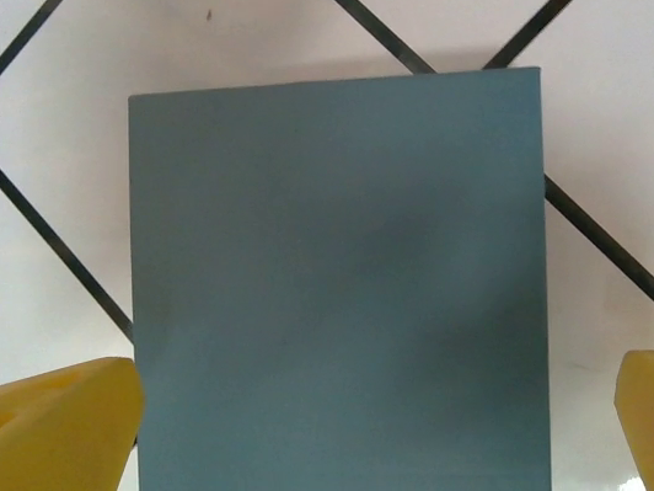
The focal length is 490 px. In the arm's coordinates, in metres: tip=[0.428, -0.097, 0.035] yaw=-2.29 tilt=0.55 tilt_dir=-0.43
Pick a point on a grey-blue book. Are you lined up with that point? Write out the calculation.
Grey-blue book: pixel (342, 270)
Spot straight below the gripper: (376, 380)
Offset right in the image ~ -0.006 m
Offset up in the image ~ 0.022 m
Image right, in the arm's axes = (cos(yaw), sin(yaw)) = (cos(-2.29), sin(-2.29)) = (-0.659, -0.752)
Image up, in the arm's axes = (-sin(yaw), cos(yaw)) = (0.752, -0.659)
Move = offset right * image right + offset up * image up = -0.006 * (-0.659, -0.752) + 0.022 * (0.752, -0.659) = (0.020, -0.010) m
Target = tip + move = (0.428, -0.097) + (0.020, -0.010) = (0.448, -0.107) m
Length of the move = sqrt(0.020**2 + (-0.010)**2) = 0.022 m
Lined up (within 0.02 m)? 0.022 >= 0.02, so no
